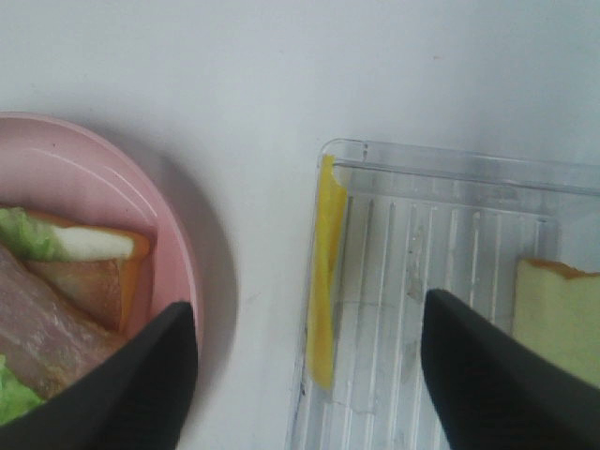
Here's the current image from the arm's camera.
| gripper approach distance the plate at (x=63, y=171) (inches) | 5.9 |
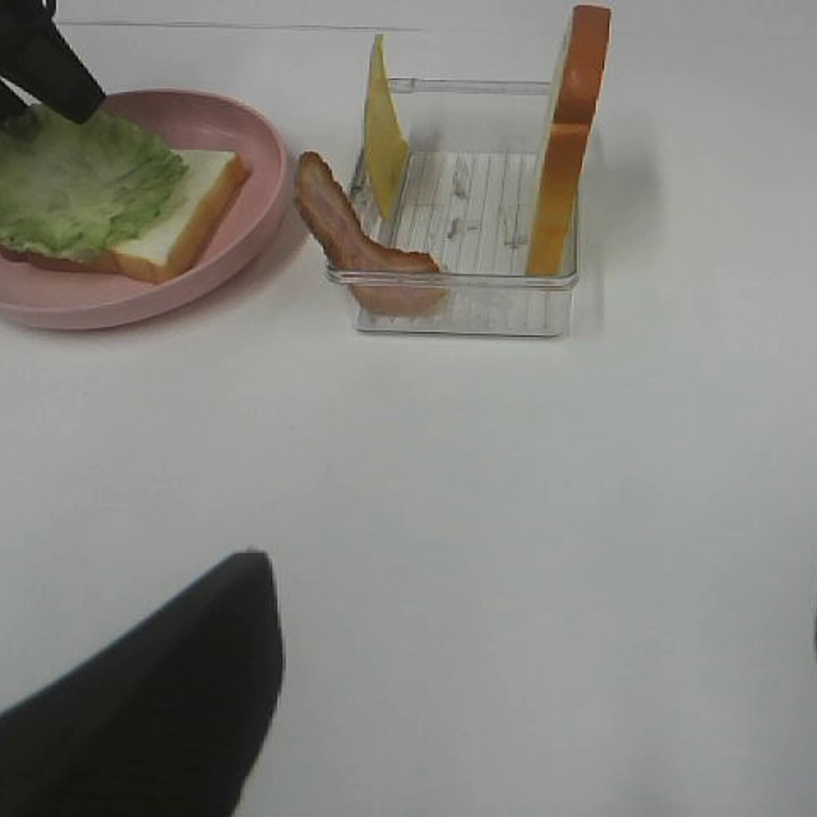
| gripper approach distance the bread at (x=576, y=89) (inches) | 13.5 |
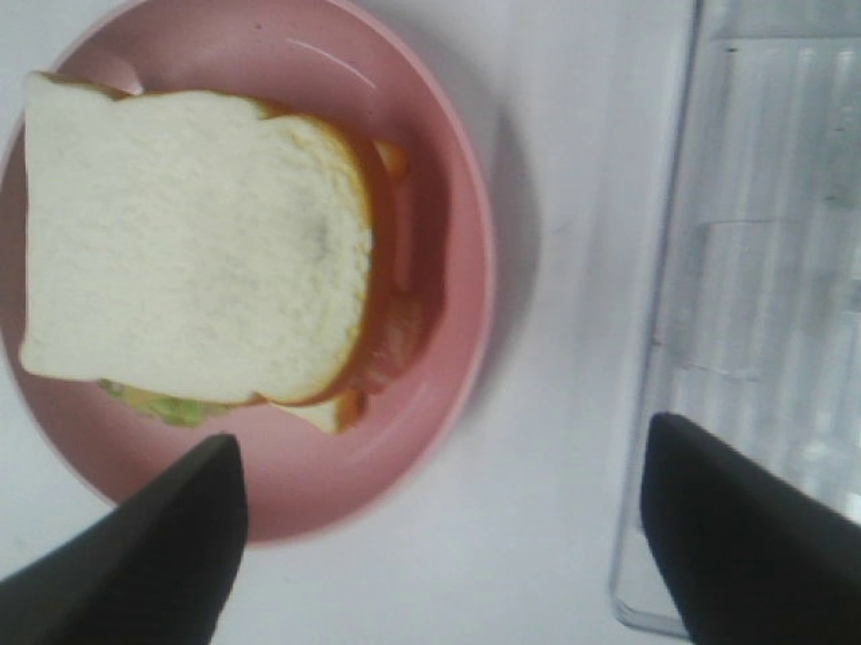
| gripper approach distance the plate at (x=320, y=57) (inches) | 6.4 |
